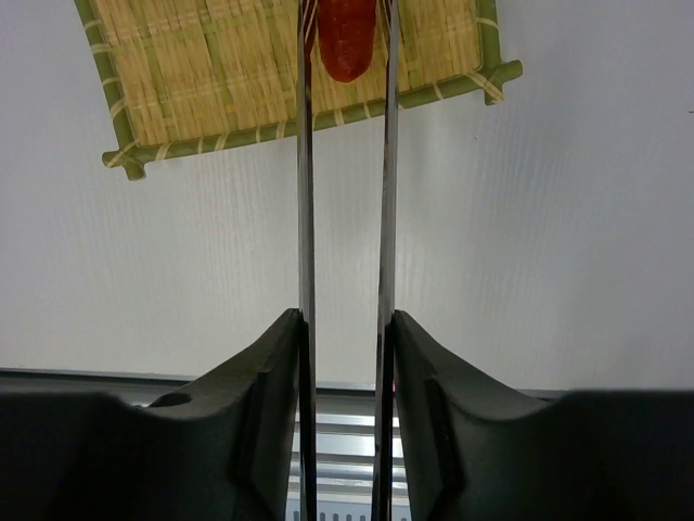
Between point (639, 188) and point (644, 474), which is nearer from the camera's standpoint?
point (644, 474)

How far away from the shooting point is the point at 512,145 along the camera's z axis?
0.240 m

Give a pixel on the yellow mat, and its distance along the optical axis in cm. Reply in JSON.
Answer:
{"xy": [218, 65], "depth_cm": 22.9}

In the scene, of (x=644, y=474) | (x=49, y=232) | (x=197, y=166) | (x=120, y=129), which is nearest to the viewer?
(x=644, y=474)

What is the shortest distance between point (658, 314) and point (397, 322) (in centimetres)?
23.3

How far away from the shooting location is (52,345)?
308mm

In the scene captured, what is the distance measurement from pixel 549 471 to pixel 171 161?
0.859ft

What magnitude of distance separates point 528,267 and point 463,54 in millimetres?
132

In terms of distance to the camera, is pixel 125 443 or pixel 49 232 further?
pixel 49 232

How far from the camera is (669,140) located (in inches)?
9.23

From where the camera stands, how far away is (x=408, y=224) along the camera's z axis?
0.260 m

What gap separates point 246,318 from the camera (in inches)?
11.41

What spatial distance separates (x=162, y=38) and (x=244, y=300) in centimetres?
15.9

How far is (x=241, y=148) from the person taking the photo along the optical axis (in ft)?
0.815

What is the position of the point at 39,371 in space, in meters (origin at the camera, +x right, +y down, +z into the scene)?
(-0.236, 0.081, 0.318)

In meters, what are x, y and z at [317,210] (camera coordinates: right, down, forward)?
(-0.021, -0.034, 0.259)

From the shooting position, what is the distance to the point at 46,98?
246 millimetres

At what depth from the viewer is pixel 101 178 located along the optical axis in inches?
10.27
